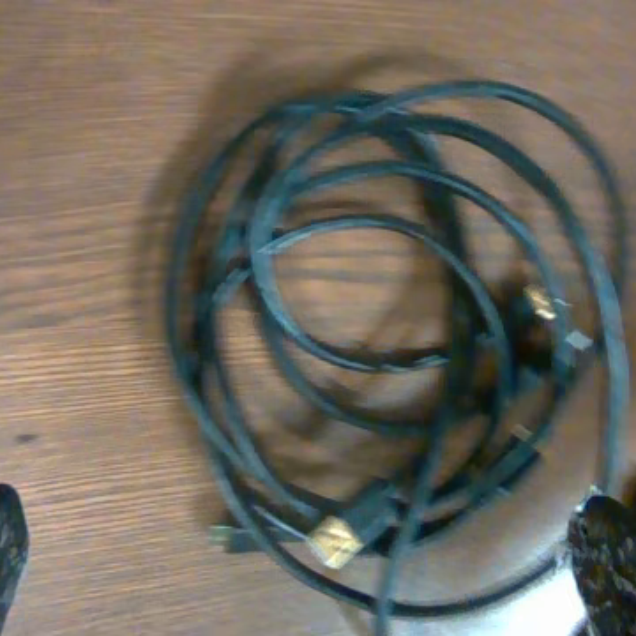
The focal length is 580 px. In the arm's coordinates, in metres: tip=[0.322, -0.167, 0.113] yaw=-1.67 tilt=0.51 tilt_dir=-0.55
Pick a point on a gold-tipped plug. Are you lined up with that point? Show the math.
Gold-tipped plug: at (338, 541)
Spot straight below the gripper: (232, 408)
Offset right in the image ≈ 0.038 m
Offset up in the image ≈ -0.049 m
Image right, in the arm's axes = (cos(yaw), sin(yaw)) = (cos(-1.67), sin(-1.67)) = (-0.099, -0.995)
Image up, in the arm's axes = (-sin(yaw), cos(yaw)) = (0.995, -0.099)
Move = offset right * image right + offset up * image up = 0.038 * (-0.099, -0.995) + (-0.049) * (0.995, -0.099) = (-0.053, -0.033) m
New position = tip + move = (0.322, -0.167) + (-0.053, -0.033) = (0.269, -0.200) m
Distance to move = sqrt((-0.053)^2 + (-0.033)^2) = 0.062 m
Lined up (within 0.02 m)? 0.062 >= 0.02, so no
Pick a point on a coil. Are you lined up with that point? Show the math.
Coil: at (195, 354)
Spot straight below the gripper: (232, 408)
Offset right in the image ≈ -0.013 m
Offset up in the image ≈ 0.020 m
Image right, in the arm's axes = (cos(yaw), sin(yaw)) = (cos(-1.67), sin(-1.67)) = (-0.099, -0.995)
Image up, in the arm's axes = (-sin(yaw), cos(yaw)) = (0.995, -0.099)
Move = offset right * image right + offset up * image up = -0.013 * (-0.099, -0.995) + 0.020 * (0.995, -0.099) = (0.021, 0.011) m
New position = tip + move = (0.322, -0.167) + (0.021, 0.011) = (0.343, -0.156) m
Distance to move = sqrt(0.021^2 + 0.011^2) = 0.024 m
Lined up (within 0.02 m)? 0.024 >= 0.02, so no
